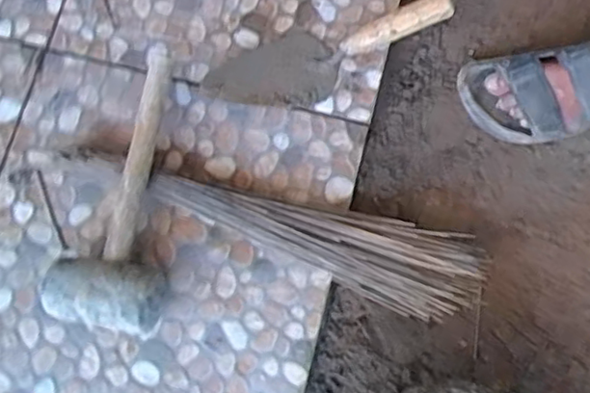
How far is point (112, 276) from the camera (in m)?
0.681
